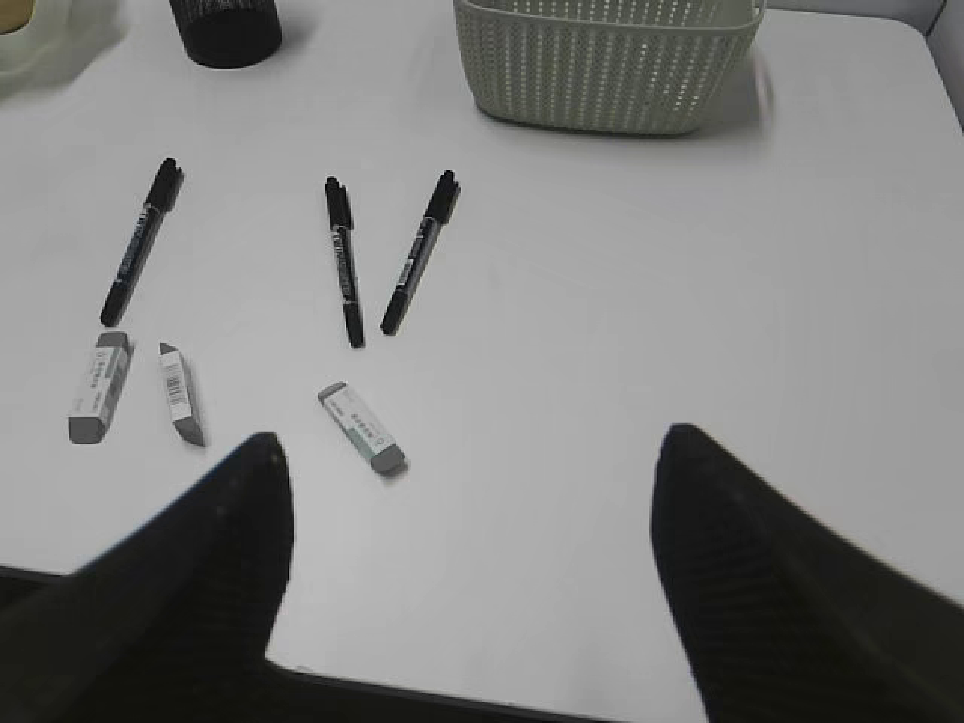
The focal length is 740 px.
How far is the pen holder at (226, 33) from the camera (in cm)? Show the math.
Real size ~ 7.3 cm
Edges: (181, 33), (280, 33)
Size in pixels = 280 - 181 = 99 px
Depth = focal length * real size / size in pixels = 740 * 7.3 / 99 = 54.6 cm
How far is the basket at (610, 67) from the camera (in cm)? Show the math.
Real size ~ 17.6 cm
Edges: (464, 67), (734, 67)
Size in pixels = 734 - 464 = 270 px
Depth = focal length * real size / size in pixels = 740 * 17.6 / 270 = 48.2 cm
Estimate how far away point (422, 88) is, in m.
0.559
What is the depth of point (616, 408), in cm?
38.5
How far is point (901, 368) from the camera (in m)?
0.401
